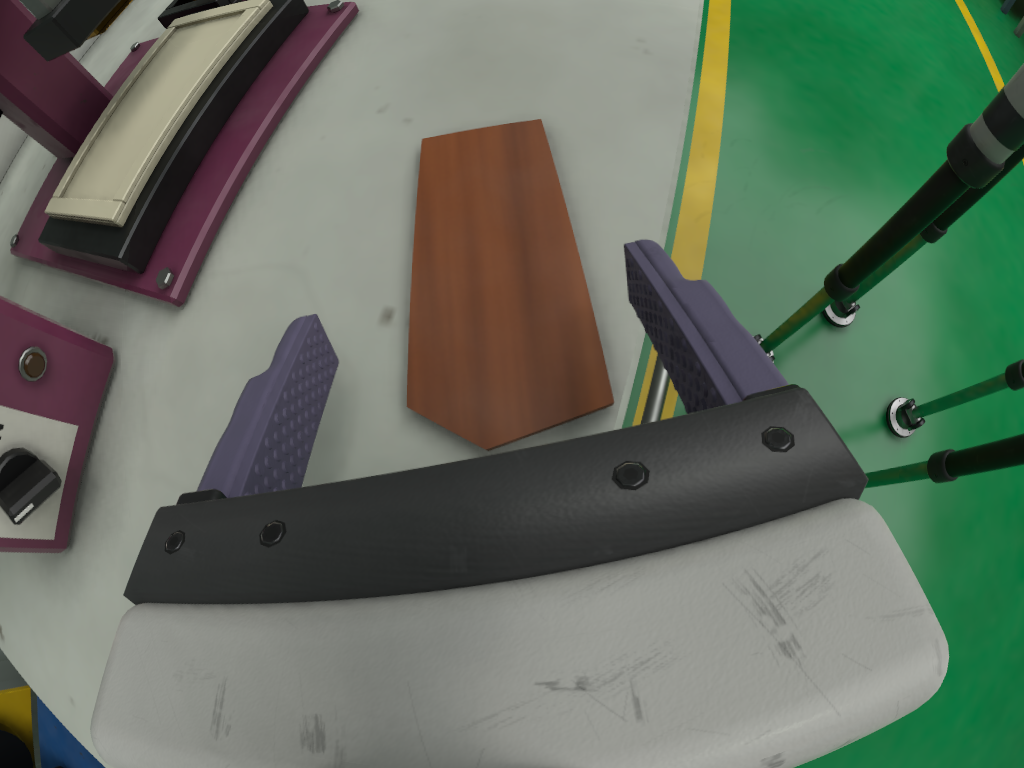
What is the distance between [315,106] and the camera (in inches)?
9.89

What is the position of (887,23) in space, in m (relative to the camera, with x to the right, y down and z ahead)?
(1.562, -1.500, 1.254)

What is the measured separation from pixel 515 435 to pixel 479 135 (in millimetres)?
146

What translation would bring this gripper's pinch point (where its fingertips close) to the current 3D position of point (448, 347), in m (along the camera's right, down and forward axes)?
(-0.013, 0.010, 0.047)

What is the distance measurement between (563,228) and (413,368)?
8.6 cm

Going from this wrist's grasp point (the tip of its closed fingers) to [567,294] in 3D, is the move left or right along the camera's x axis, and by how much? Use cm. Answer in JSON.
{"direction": "right", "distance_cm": 3.4}

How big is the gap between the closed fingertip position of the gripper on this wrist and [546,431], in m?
0.064

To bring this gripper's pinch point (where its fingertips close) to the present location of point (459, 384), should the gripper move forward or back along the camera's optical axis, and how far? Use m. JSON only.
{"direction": "forward", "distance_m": 0.042}

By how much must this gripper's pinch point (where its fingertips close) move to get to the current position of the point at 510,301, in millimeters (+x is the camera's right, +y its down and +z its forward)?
(12, -8, 48)

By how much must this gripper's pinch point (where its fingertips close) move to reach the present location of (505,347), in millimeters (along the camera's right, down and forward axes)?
(10, 10, 44)

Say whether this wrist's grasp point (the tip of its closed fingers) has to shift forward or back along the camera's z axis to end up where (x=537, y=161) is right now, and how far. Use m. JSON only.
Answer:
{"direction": "forward", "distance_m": 0.063}

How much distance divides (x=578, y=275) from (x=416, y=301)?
68 millimetres

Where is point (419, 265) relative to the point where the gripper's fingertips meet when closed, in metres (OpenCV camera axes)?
(-0.027, -0.026, 0.057)

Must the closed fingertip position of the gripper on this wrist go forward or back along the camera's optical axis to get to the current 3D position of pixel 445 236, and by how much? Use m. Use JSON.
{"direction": "forward", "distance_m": 0.059}

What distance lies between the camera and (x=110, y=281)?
23.0 centimetres

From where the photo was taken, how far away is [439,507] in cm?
6.3

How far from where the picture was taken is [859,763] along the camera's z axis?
74.9 centimetres

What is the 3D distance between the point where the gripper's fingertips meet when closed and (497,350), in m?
0.046

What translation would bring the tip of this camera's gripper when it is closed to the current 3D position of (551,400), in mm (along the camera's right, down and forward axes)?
(27, 31, 37)

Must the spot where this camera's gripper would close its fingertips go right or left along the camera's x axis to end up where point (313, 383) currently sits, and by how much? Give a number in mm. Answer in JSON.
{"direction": "left", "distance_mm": 45}
